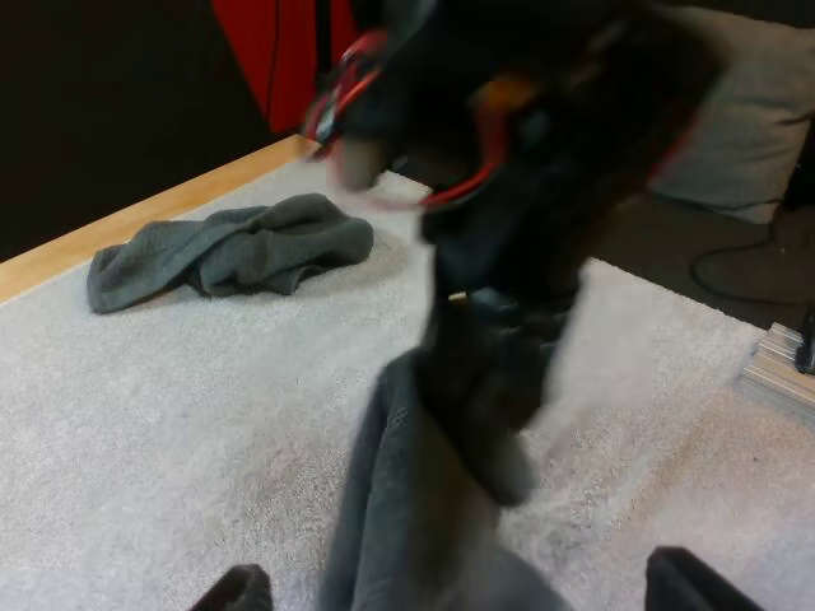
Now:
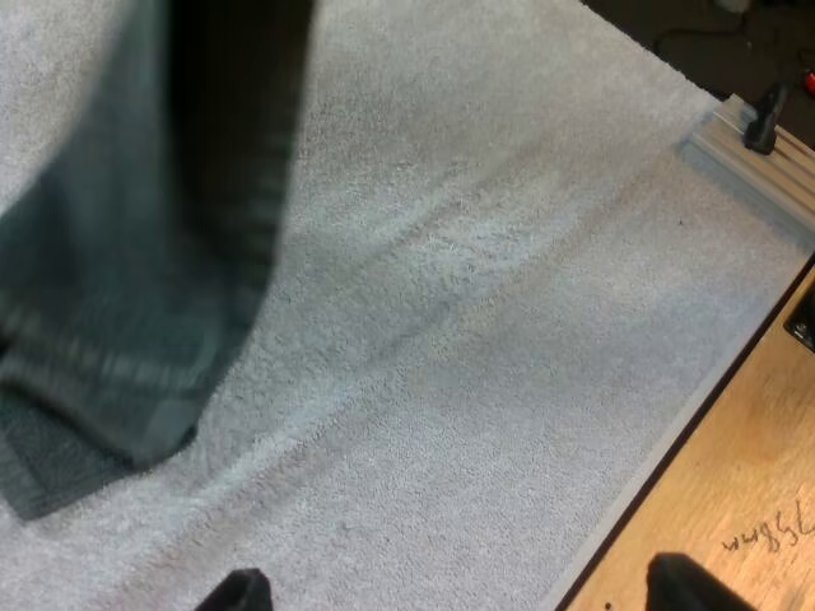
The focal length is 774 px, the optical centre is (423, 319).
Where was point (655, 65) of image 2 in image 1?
[692, 308]
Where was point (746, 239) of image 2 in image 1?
out of view
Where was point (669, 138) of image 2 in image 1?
[722, 375]
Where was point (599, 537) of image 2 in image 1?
out of view
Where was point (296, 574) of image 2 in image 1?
out of view
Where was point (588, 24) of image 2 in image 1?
[621, 283]
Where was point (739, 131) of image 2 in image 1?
[789, 358]
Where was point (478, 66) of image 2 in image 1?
hidden
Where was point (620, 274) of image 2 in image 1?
[707, 523]
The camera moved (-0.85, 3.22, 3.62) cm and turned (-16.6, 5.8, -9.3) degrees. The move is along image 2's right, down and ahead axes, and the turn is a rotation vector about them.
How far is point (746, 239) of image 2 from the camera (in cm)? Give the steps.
In image 1: out of view, so can't triangulate
Depth ≈ 53.1 cm
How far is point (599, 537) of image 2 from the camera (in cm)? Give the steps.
In image 1: out of view, so can't triangulate
Depth ≈ 38.8 cm
